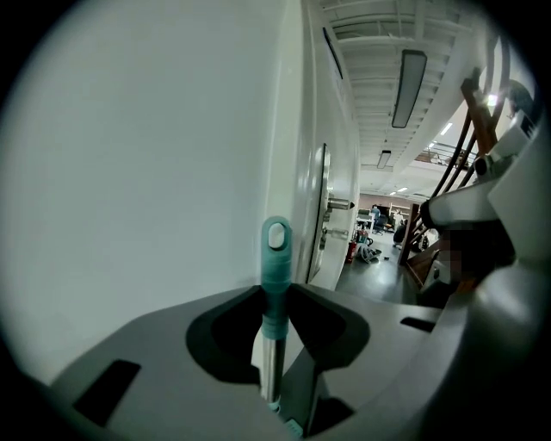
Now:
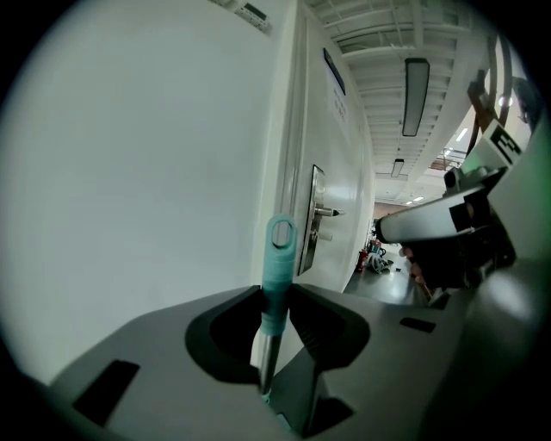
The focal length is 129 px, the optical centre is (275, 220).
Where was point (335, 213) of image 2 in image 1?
[351, 204]
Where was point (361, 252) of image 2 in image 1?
[350, 243]
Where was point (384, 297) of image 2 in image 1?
[374, 286]
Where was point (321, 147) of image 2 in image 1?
[329, 128]
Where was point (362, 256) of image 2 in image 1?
[351, 247]
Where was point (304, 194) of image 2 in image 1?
[315, 185]
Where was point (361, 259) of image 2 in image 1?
[350, 250]
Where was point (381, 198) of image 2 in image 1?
[366, 189]
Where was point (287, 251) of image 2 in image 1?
moved
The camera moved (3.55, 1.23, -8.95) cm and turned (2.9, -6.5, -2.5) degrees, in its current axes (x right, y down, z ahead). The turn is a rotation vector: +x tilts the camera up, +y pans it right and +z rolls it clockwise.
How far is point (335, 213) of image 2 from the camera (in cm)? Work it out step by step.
Match in image 1: (351, 204)
Lens distortion: too large to triangulate
Estimated depth ≈ 33.7 cm
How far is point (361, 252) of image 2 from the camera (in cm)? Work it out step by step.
Match in image 1: (350, 243)
Lens distortion: too large to triangulate
Estimated depth ≈ 214.0 cm
